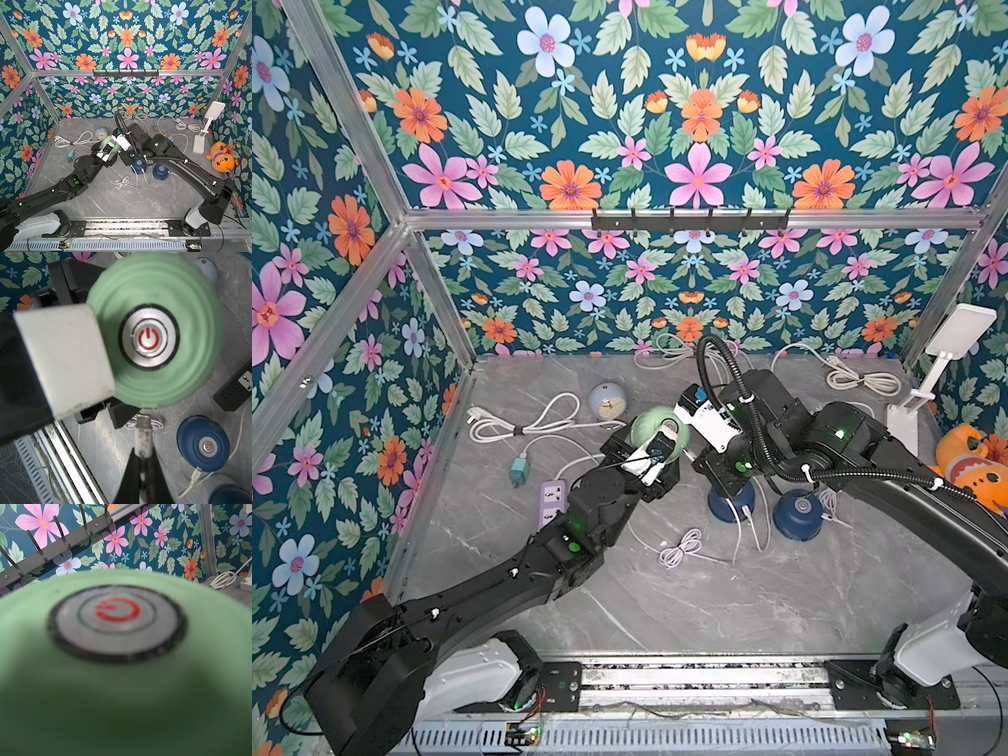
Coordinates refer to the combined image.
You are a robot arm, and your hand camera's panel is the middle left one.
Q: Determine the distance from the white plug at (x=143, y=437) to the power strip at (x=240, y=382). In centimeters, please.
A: About 34.3 centimeters
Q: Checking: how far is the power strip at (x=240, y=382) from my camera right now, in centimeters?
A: About 30.5 centimeters
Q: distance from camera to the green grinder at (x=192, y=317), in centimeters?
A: About 6.3 centimeters
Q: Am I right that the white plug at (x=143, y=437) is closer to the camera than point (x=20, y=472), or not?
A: Yes
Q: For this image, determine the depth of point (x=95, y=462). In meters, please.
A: About 0.374 meters
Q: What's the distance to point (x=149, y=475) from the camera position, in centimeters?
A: About 7.0 centimeters
